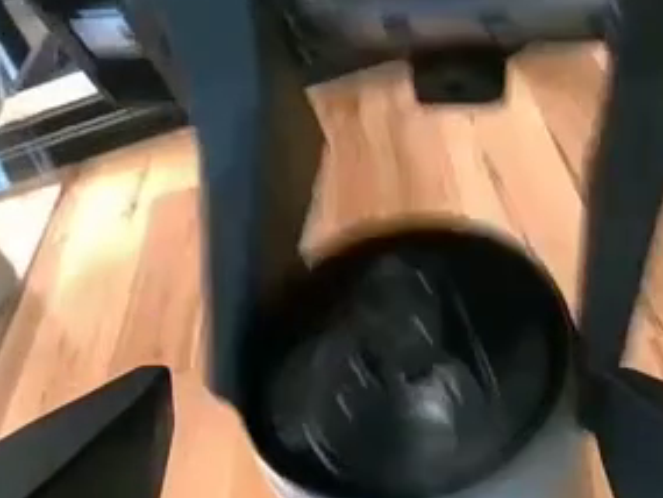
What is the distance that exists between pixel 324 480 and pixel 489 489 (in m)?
0.02

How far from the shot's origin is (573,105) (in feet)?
1.44

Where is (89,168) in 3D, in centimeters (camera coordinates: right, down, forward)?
(-18.8, -6.2, 58.6)

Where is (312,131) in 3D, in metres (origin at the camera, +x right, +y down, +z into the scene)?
(-0.004, -0.027, 0.172)

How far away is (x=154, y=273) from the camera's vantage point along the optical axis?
450 mm

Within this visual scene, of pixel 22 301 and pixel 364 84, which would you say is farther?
pixel 364 84

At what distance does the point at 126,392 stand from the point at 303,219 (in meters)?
0.07

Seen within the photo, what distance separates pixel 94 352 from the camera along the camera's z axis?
0.41 meters

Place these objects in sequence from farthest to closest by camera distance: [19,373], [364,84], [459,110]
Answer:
[364,84] > [459,110] > [19,373]

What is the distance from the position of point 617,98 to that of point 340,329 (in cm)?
5.8

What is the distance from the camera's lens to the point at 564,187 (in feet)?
1.27

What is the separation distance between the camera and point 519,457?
0.10 m

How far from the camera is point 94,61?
175 mm

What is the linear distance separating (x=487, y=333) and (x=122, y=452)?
61 mm

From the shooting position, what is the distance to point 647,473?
0.302 feet

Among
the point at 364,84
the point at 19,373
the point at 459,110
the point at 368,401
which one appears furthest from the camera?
the point at 364,84

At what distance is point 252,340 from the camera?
13.0cm

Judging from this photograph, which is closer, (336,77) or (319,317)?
(319,317)

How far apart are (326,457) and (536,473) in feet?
0.10

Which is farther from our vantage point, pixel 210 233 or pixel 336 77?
pixel 336 77

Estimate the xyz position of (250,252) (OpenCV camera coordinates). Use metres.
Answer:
(-0.014, 0.001, 0.130)

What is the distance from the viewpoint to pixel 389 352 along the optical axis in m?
0.12
